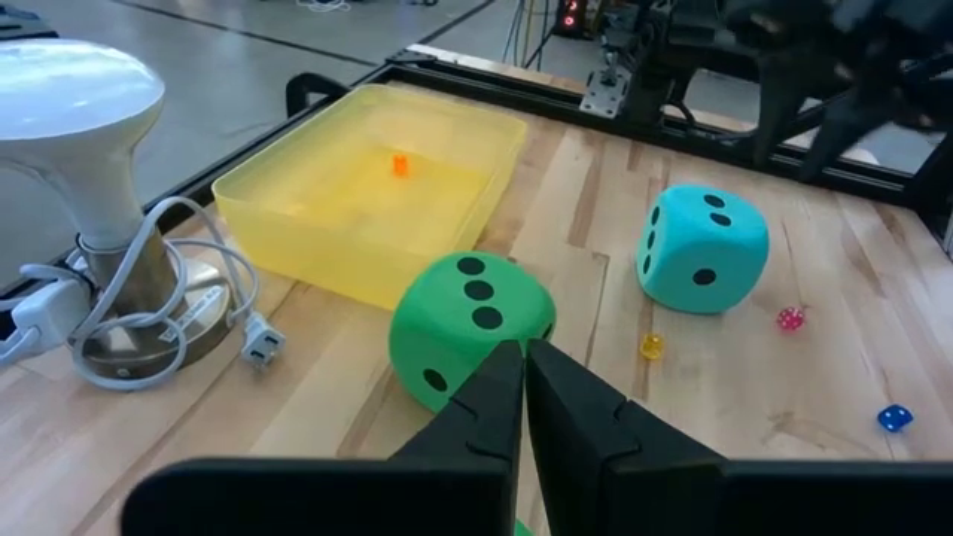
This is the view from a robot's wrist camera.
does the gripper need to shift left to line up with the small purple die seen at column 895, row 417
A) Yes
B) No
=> B
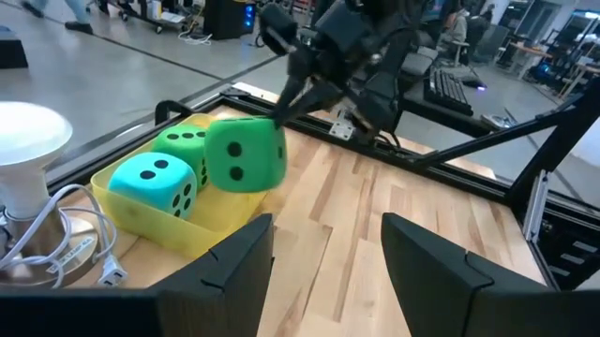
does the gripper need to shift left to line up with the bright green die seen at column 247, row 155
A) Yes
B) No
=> A
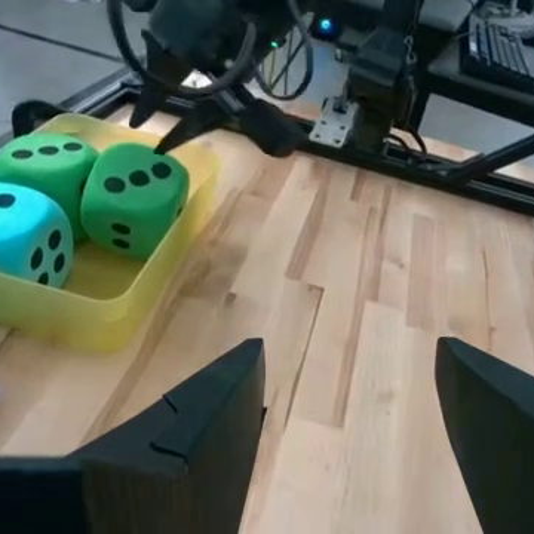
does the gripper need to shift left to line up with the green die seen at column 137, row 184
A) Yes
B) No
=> A
